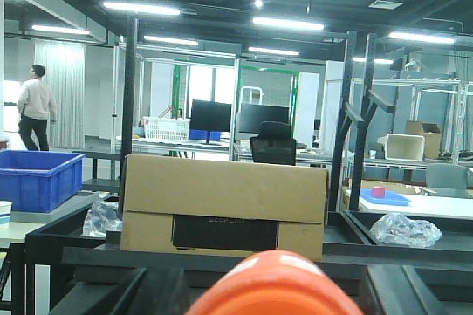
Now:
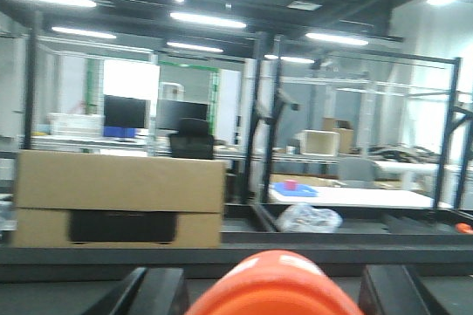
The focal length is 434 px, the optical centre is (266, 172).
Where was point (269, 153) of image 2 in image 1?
[360, 158]
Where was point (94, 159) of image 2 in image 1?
[194, 164]
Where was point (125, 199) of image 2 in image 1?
[226, 205]
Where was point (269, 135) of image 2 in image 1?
[360, 140]
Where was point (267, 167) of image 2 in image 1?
[358, 172]
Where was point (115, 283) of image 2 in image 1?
hidden
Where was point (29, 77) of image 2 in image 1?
[128, 83]
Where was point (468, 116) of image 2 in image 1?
out of view
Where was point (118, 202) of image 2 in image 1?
[220, 208]
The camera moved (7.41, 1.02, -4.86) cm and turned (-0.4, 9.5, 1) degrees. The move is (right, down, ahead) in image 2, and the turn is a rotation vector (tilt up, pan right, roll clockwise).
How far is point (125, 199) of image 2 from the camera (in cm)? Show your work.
In image 1: (226, 205)
Lens distortion: small
Corrected for the turn = (226, 205) rotated by (0.4, -9.5, -1) degrees = (152, 204)
Shift in x = 152 − 125 = 27 px
Pixels from centre = 152 − 266 = -114 px
Depth = (focal length × move right − pixels from centre × move ahead) / shift = (434 × 7.41 − (-114) × (-4.86)) / 27 = (3215.94 − 554.04) / 27 = 2661.9 / 27 = 98.6 cm
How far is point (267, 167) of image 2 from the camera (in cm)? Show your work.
In image 1: (358, 172)
Lens distortion: small
Corrected for the turn = (358, 172) rotated by (0.4, -9.5, -1) degrees = (285, 168)
Shift in x = 285 − 267 = 18 px
Pixels from centre = 285 − 266 = 19 px
Depth = (focal length × move right − pixels from centre × move ahead) / shift = (434 × 7.41 − 19 × (-4.86)) / 18 = (3215.94 − (-92.34)) / 18 = 3308.28 / 18 = 183.8 cm
